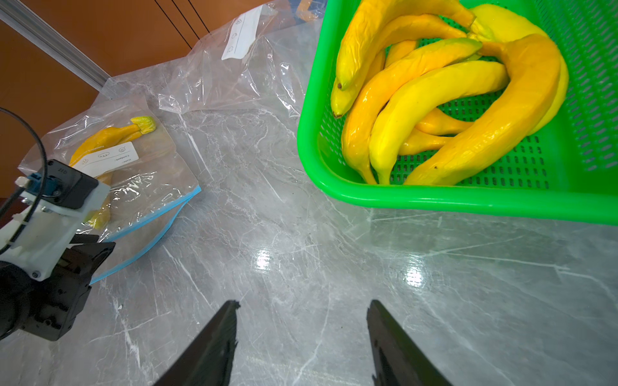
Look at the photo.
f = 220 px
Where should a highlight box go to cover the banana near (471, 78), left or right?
right

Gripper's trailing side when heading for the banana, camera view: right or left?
left

